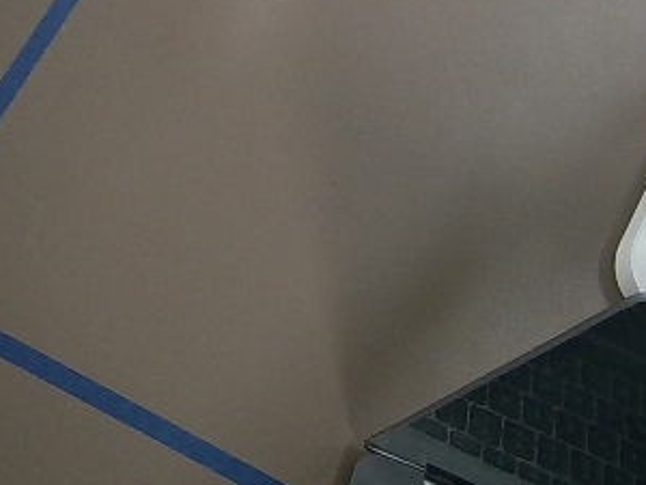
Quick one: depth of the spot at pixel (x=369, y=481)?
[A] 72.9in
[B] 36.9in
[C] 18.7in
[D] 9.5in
[C] 18.7in
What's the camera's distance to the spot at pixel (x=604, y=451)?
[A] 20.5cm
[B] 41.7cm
[B] 41.7cm
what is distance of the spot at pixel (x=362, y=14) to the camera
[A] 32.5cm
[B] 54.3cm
[B] 54.3cm
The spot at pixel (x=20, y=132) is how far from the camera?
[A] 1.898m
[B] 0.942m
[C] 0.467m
[C] 0.467m
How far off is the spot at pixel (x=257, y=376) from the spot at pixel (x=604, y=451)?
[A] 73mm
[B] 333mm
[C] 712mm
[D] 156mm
[D] 156mm
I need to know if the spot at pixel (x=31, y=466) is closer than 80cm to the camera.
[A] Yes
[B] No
[A] Yes
